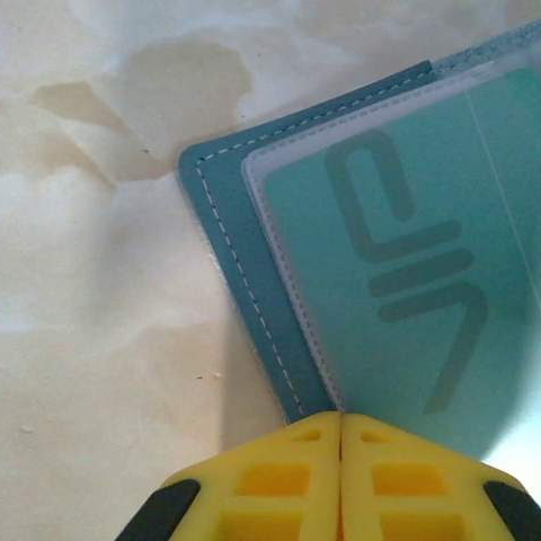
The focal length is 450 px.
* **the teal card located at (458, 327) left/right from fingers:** Right: 0.022 metres.
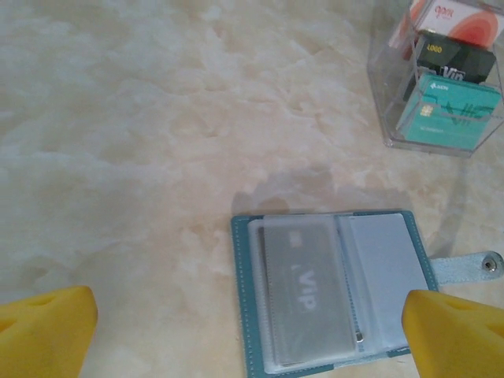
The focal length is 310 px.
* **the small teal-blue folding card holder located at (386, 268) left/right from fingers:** Right: 0.102 metres.
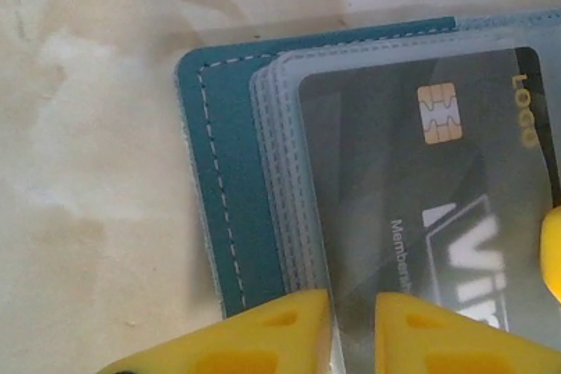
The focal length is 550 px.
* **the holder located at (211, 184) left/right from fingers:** Left: 0.024 metres.
